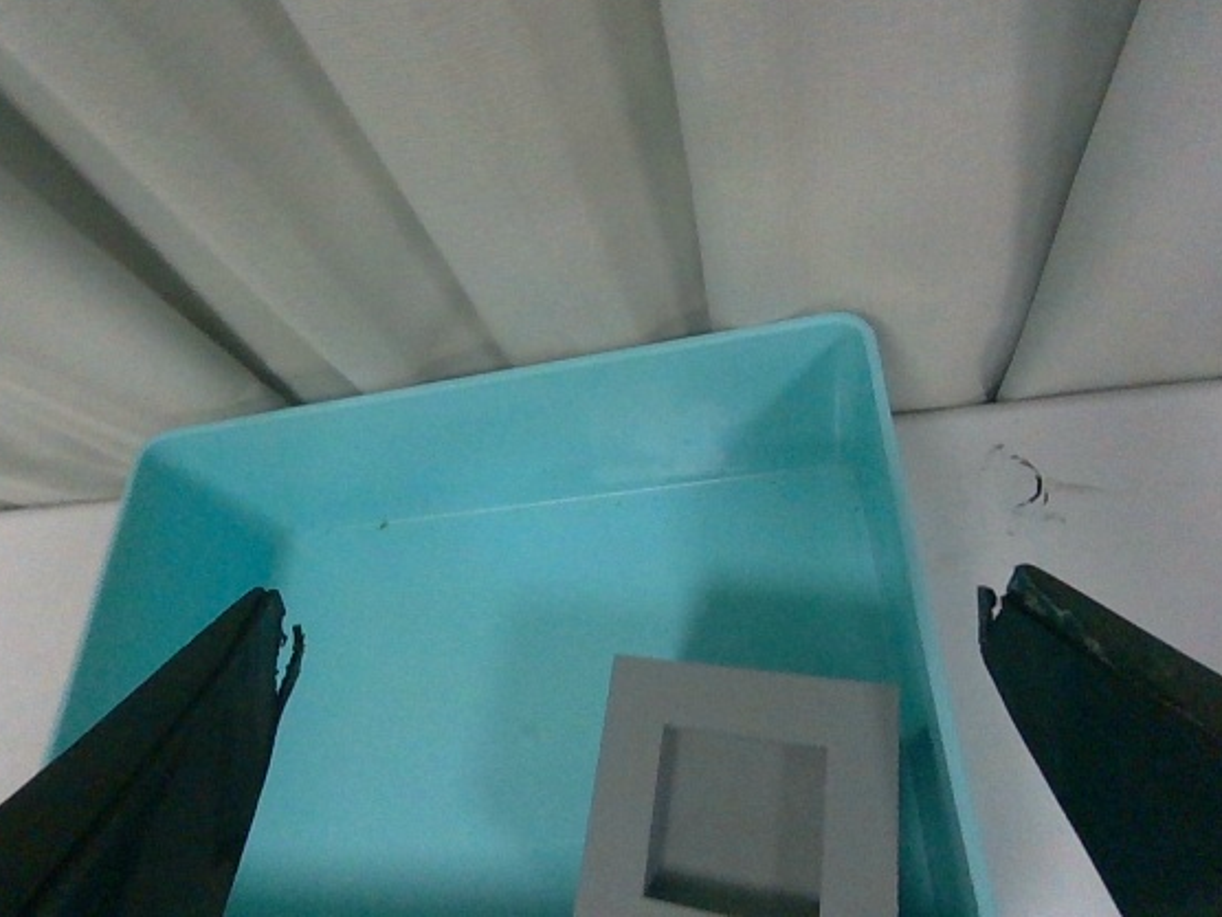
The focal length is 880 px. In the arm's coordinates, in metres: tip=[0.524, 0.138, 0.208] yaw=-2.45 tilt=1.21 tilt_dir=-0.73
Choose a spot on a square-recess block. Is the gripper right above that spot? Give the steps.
Square-recess block: at (746, 790)
Where the gripper would land: (801, 879)
Gap right in the image ~ -0.013 m
Gap up in the image ~ 0.026 m
Image right, in the arm's axes = (cos(yaw), sin(yaw)) = (cos(-2.45), sin(-2.45)) = (-0.770, -0.638)
Image up, in the arm's axes = (-sin(yaw), cos(yaw)) = (0.638, -0.770)
Move = gap right * image right + gap up * image up = -0.013 * (-0.770, -0.638) + 0.026 * (0.638, -0.770) = (0.027, -0.012) m
Goal = tip + move = (0.524, 0.138) + (0.027, -0.012) = (0.551, 0.126) m
Length of the move = sqrt(0.027**2 + (-0.012)**2) = 0.030 m
Lined up (within 0.02 m)? 0.030 >= 0.02, so no
